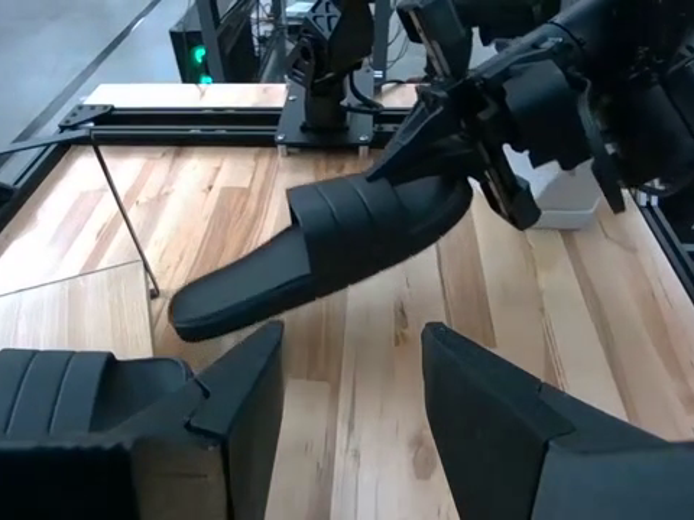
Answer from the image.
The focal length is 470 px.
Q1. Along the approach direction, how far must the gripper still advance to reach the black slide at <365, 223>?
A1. About 20.4 centimeters.

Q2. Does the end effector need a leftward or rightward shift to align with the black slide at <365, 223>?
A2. Right.

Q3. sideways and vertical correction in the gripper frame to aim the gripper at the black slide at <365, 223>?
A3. Right by 2.0 centimeters, down by 2.5 centimeters.

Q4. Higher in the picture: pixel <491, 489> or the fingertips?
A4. The fingertips.

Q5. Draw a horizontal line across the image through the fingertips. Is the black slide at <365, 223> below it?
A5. No.

